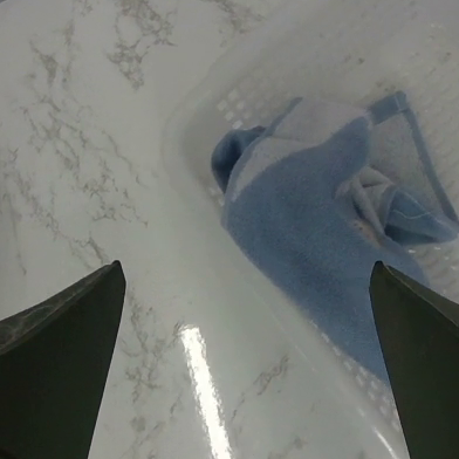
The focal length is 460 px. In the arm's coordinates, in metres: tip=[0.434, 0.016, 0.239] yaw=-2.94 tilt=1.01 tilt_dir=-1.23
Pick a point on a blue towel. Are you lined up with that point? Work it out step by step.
Blue towel: pixel (331, 187)
Going straight down, the gripper lands at: (291, 275)
Error right in the picture ≈ 0.025 m
Error up in the picture ≈ 0.049 m
Picture right, in the arm's axes = (cos(yaw), sin(yaw)) = (cos(-2.94), sin(-2.94)) = (-0.980, -0.200)
Picture up, in the arm's axes = (-sin(yaw), cos(yaw)) = (0.200, -0.980)
Move = error right × picture right + error up × picture up = 0.025 × (-0.980, -0.200) + 0.049 × (0.200, -0.980) = (-0.015, -0.053) m
Target = tip + move = (0.434, 0.016) + (-0.015, -0.053) = (0.419, -0.037) m
Length of the move = √((-0.015)² + (-0.053)²) = 0.055 m
Lined up (within 0.02 m)? 0.055 ≥ 0.02, so no
